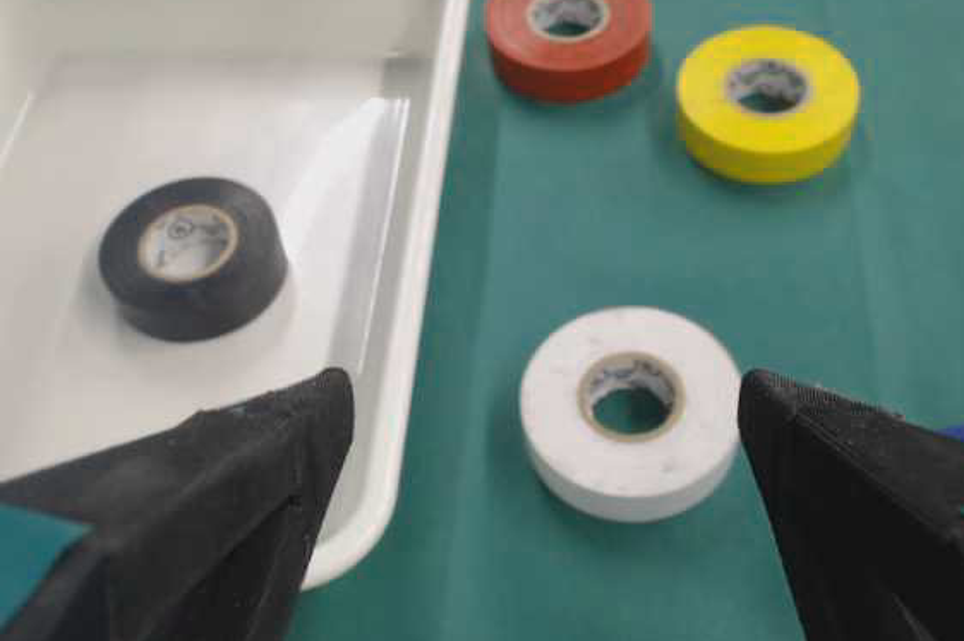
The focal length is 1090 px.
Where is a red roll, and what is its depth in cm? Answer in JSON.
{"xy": [570, 21], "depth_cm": 49.2}
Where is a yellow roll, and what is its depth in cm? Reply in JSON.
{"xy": [767, 93], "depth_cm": 47.2}
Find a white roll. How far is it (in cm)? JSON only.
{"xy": [630, 479], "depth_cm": 35.4}
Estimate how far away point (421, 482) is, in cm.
37.9
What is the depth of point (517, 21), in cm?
48.1
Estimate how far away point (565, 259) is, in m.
0.431
